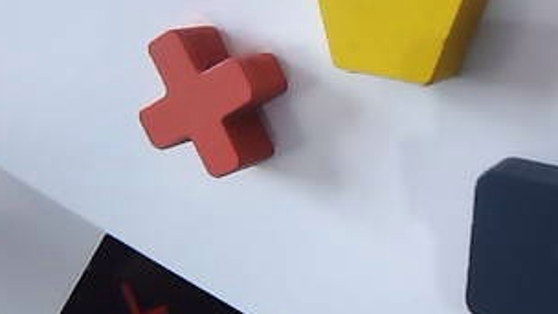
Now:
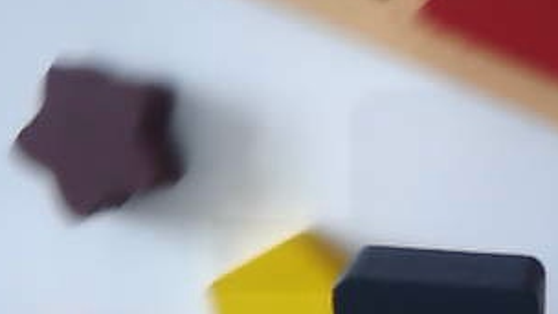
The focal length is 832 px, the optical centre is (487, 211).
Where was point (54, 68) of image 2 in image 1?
out of view
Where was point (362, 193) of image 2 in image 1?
out of view
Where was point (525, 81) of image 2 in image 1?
out of view
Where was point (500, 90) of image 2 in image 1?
out of view
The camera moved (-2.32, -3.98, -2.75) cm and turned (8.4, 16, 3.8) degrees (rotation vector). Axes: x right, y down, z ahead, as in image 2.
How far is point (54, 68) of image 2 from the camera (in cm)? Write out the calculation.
Same point in image 1: out of view, so can't triangulate
Estimated depth ≈ 18.1 cm
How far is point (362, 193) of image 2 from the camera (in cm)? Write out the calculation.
Same point in image 1: out of view, so can't triangulate
Estimated depth ≈ 19.1 cm
